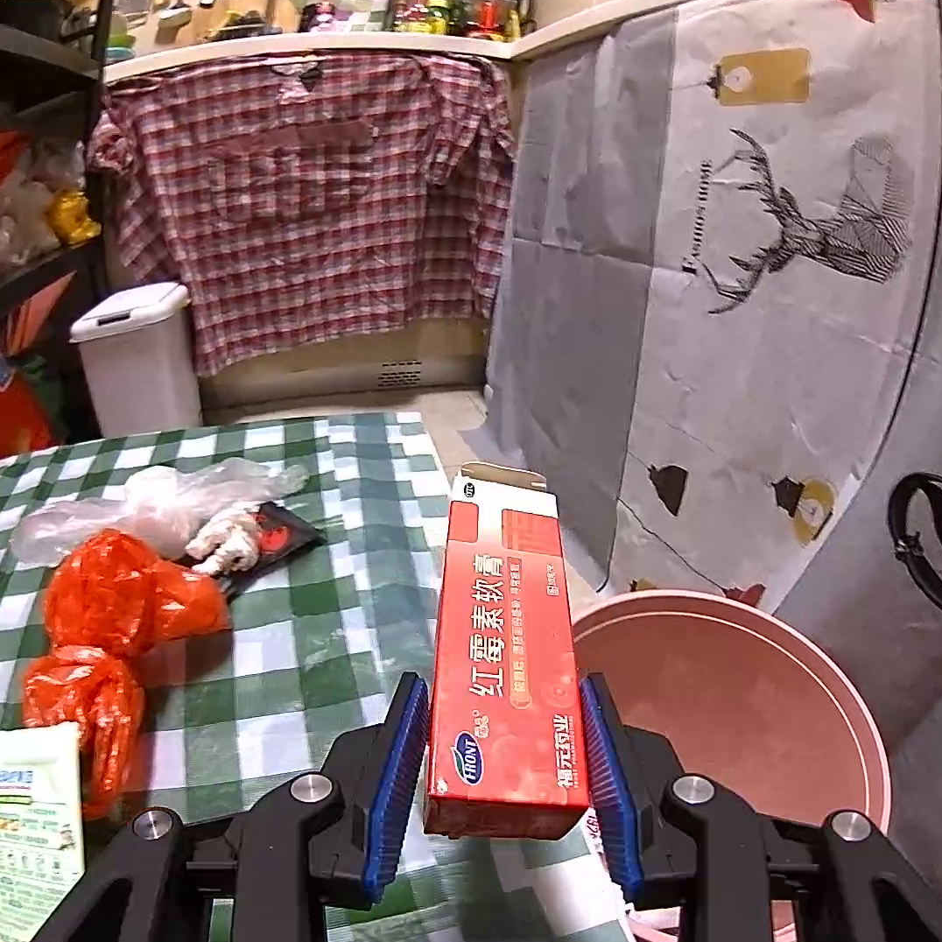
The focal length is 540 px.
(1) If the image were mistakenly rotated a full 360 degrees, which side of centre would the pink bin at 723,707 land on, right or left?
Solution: right
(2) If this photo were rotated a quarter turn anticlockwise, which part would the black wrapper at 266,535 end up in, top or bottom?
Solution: bottom
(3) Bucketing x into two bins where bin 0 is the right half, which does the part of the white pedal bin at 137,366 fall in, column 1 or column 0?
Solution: column 1
